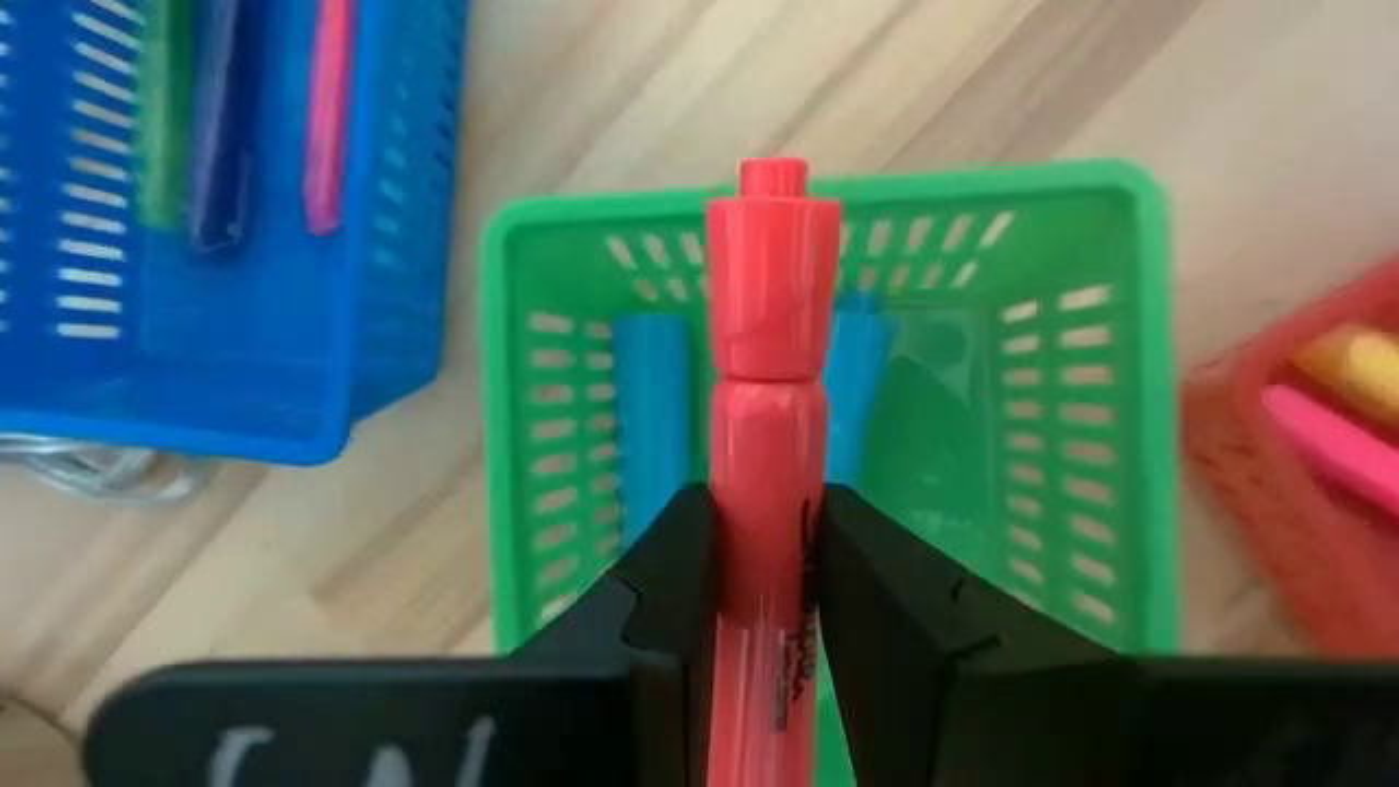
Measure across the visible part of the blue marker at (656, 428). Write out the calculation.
Actual size: about 1.6 cm
Edges: (619, 430), (689, 427)
Size in pixels = sqrt((689 - 619)^2 + (430 - 427)^2) = 70 px
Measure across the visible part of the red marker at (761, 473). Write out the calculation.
Actual size: about 1.5 cm
Edges: (711, 473), (820, 473)
Size in pixels = 820 - 711 = 109 px
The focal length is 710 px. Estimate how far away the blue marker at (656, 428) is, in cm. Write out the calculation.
Depth = focal length * actual size / size in pixels = 710 * 1.6 / 70 = 16.2 cm
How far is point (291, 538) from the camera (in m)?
0.19
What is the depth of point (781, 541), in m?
0.09
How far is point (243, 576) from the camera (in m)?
0.19
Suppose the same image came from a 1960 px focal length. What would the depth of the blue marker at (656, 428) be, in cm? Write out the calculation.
Depth = focal length * actual size / size in pixels = 1960 * 1.6 / 70 = 44.8 cm
